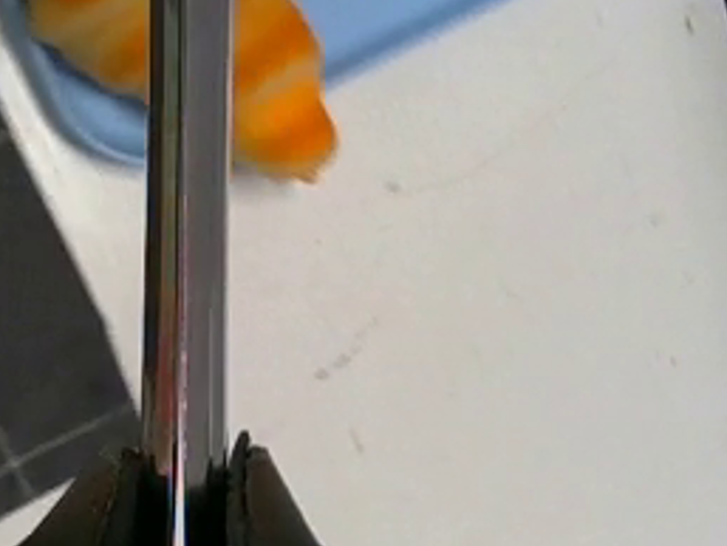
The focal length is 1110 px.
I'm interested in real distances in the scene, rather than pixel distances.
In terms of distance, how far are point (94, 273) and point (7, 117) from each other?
0.057 m

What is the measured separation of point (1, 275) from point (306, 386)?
4.73 inches

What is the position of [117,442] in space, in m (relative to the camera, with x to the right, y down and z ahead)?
(-0.083, 0.057, 0.363)

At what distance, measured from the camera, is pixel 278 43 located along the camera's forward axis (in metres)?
0.334

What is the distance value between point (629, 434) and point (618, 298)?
0.061 metres

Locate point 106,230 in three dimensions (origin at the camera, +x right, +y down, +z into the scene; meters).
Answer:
(-0.085, -0.014, 0.360)

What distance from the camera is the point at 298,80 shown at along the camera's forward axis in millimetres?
342

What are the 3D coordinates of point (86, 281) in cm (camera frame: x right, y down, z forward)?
(-9.1, 0.3, 35.7)

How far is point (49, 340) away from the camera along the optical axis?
0.351m

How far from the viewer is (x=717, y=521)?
52.5 cm

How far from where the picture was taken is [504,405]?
454mm

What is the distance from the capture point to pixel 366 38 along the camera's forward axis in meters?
0.401

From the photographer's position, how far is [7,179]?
1.118 feet

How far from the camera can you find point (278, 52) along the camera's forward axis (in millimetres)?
334

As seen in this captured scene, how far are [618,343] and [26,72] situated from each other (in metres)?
0.270

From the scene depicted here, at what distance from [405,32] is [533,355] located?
140 mm

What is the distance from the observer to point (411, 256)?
423 mm
